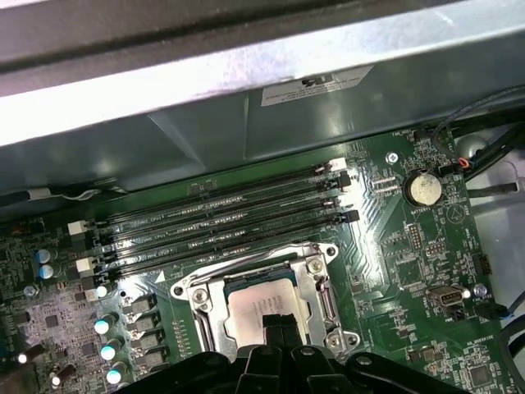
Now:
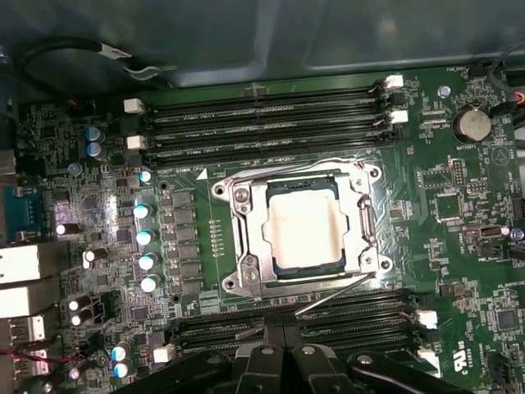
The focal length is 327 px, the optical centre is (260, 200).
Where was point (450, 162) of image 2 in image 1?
[406, 227]
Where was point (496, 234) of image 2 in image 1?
[457, 300]
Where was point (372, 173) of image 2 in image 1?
[328, 252]
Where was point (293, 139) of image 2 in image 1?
[245, 229]
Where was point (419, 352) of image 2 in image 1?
out of view
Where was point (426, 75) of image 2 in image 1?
[372, 143]
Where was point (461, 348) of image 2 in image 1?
out of view
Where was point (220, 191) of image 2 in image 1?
[179, 292]
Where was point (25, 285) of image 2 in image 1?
out of view
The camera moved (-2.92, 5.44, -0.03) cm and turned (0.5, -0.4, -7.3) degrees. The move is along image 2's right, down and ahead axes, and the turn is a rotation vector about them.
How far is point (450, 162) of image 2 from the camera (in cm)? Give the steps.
In image 1: (406, 227)
Lens distortion: small
With the camera's turn undone = (406, 227) rotated by (-0.5, 0.4, 7.3) degrees = (404, 249)
Shift in y = 249 - 162 = 87 px
Pixels from centre = 249 - 200 = 49 px
Depth = (focal length × move down - pixels from centre × move ahead) / shift = (327 × 5.44 - 49 × (-0.03)) / 87 = (1778.88 - (-1.47)) / 87 = 1780.35 / 87 = 20.5 cm
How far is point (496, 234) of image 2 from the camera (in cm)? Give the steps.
In image 1: (457, 300)
Lens distortion: small
With the camera's turn undone = (457, 300) rotated by (-0.5, 0.4, 7.3) degrees = (446, 328)
Shift in y = 328 - 234 = 94 px
Pixels from centre = 328 - 200 = 128 px
Depth = (focal length × move down - pixels from centre × move ahead) / shift = (327 × 5.44 - 128 × (-0.03)) / 94 = (1778.88 - (-3.84)) / 94 = 1782.72 / 94 = 19.0 cm
